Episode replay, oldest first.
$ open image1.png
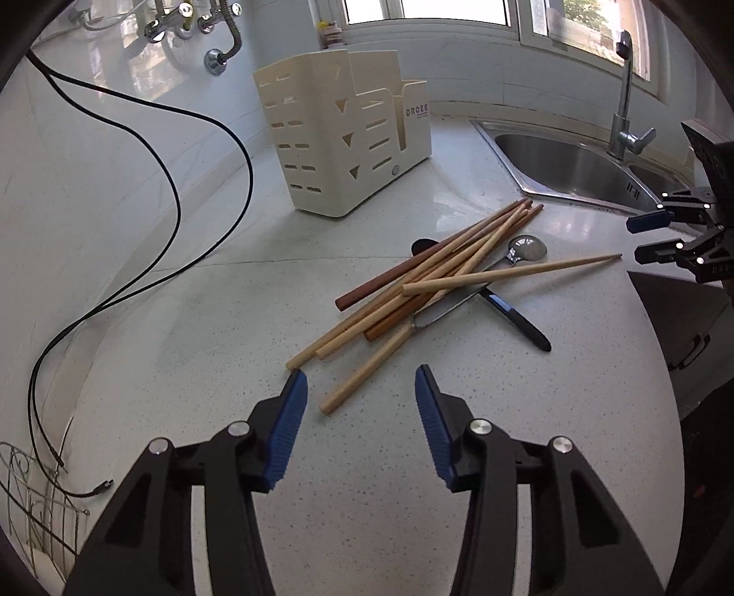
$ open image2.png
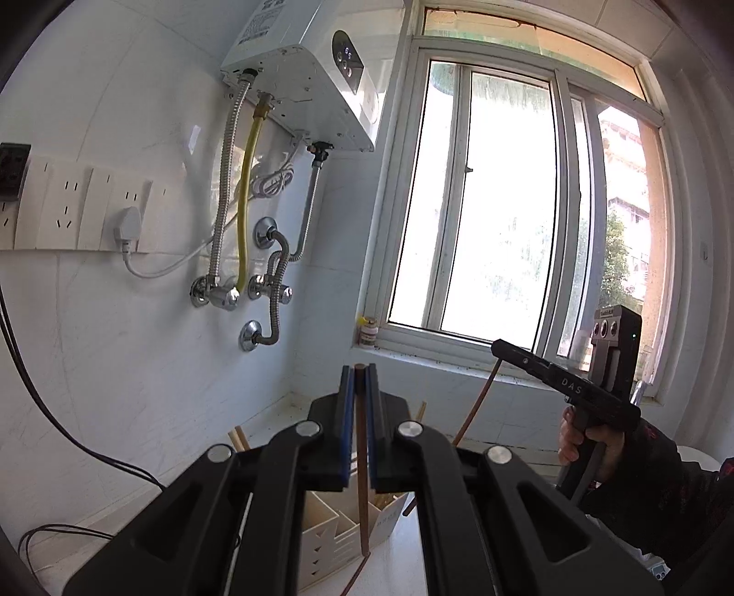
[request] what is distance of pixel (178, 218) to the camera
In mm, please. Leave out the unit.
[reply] 312
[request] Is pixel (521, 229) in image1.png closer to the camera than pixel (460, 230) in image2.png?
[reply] yes
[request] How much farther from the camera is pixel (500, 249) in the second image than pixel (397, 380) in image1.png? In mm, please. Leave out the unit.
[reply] 551
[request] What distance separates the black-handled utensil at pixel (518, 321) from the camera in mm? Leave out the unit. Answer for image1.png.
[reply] 164
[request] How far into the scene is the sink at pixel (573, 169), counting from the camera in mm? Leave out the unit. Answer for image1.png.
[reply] 464
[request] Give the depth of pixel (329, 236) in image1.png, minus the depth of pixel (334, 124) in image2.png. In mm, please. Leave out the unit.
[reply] -164
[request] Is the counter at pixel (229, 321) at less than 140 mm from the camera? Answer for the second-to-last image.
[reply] no
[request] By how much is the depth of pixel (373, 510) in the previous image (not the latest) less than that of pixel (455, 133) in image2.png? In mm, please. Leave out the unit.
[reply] 588
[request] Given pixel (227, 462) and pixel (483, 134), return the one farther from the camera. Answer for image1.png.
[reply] pixel (483, 134)
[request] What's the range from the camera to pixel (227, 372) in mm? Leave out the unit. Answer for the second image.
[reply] 494
